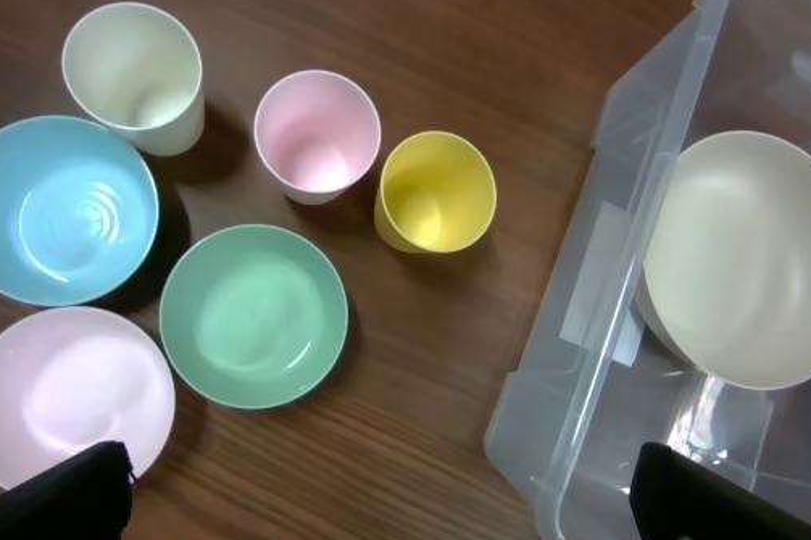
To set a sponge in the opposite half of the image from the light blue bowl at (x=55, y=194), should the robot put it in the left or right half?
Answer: Right
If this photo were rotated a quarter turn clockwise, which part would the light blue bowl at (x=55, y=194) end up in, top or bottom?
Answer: Top
